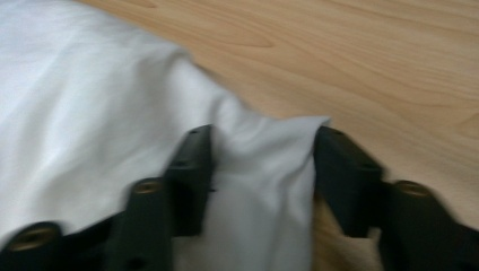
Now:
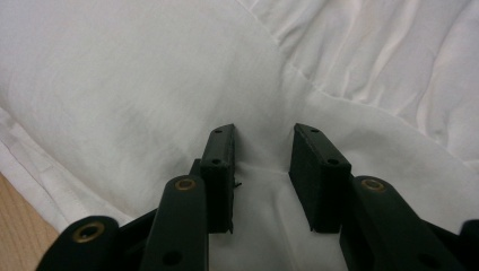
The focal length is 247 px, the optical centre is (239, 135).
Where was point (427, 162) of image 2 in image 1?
out of view
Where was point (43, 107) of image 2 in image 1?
out of view
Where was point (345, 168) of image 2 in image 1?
on the gripper
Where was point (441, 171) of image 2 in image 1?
out of view
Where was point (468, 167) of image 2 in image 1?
out of view
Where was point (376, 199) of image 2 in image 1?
on the gripper
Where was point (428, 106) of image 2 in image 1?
out of view
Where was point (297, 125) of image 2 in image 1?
moved
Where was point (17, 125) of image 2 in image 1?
out of view
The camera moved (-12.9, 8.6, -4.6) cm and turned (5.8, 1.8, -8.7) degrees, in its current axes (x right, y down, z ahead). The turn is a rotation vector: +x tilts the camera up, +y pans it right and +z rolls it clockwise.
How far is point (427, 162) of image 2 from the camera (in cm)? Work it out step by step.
Match in image 1: out of view, so can't triangulate
Depth by eye: about 10.6 cm
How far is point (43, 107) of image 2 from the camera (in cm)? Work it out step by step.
Match in image 1: out of view, so can't triangulate
Depth by eye: about 13.2 cm
